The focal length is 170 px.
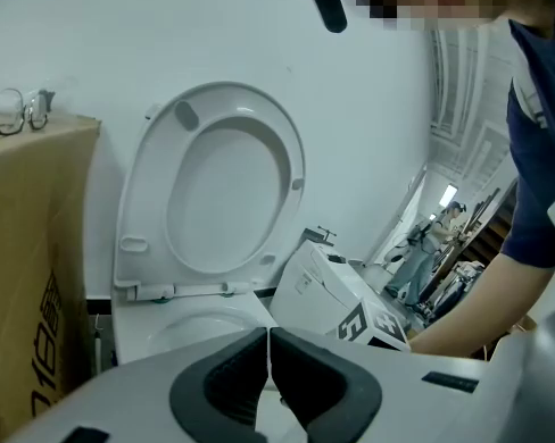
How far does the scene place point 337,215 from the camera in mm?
1152

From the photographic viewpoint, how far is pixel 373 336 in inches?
5.48

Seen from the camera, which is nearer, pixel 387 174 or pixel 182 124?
pixel 182 124

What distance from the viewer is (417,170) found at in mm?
2279

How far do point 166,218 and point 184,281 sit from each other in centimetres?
14.2

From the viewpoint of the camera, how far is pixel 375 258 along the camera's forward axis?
2925mm

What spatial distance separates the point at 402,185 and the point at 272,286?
2.086 meters

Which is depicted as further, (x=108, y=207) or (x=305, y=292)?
(x=305, y=292)

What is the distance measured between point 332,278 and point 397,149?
1.344m

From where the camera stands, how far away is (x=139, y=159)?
178 millimetres

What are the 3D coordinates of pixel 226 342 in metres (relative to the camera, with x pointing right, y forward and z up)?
(-0.025, 0.072, -0.061)

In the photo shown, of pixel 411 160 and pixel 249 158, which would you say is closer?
pixel 249 158

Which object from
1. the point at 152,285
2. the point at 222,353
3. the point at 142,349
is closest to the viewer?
the point at 222,353

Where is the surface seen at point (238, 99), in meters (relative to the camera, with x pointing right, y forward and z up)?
(-0.058, 0.240, 0.192)

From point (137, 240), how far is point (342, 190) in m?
1.051

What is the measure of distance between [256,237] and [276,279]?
0.762 meters

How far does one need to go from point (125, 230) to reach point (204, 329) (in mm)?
305

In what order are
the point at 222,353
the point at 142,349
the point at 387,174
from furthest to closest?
the point at 387,174, the point at 142,349, the point at 222,353

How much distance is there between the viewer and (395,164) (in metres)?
1.458

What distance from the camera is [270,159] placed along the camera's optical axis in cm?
33.4

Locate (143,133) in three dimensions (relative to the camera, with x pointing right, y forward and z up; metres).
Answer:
(-0.163, 0.172, 0.115)

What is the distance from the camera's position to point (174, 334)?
0.947 ft

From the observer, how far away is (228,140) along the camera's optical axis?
0.267 metres
